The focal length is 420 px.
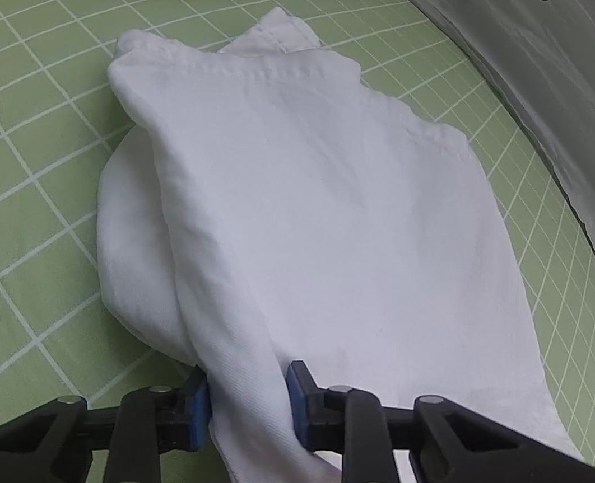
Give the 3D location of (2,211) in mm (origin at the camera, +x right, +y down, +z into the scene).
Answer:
(-152, -19, 177)

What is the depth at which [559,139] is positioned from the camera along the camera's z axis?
0.479 m

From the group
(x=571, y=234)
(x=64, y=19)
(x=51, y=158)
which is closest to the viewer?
(x=51, y=158)

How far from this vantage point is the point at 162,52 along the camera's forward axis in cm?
20.7

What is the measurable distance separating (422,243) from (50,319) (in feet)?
0.681

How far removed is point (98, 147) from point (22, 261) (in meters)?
0.081

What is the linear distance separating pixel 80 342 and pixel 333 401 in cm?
13.1

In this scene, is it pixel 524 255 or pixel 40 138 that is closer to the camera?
pixel 40 138

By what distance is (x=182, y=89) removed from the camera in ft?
0.643

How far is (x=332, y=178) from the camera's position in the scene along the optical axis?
0.219m

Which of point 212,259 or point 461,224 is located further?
point 461,224

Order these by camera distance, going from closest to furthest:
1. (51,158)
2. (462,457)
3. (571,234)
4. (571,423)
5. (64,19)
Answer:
(462,457) → (51,158) → (64,19) → (571,423) → (571,234)

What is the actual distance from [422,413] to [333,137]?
0.172m

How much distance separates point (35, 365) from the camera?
0.157 meters

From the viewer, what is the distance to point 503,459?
0.209 feet

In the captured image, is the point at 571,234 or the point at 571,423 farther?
the point at 571,234

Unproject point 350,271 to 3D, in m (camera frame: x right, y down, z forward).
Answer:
(0.026, 0.014, 0.201)

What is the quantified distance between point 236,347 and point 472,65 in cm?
54.2

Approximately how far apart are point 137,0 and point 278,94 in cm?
17.6

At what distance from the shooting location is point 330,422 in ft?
0.319

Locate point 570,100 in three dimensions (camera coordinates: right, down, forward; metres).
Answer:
(0.365, -0.191, 0.443)

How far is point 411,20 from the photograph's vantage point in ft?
1.589

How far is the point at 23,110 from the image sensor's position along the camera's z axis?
0.668 ft
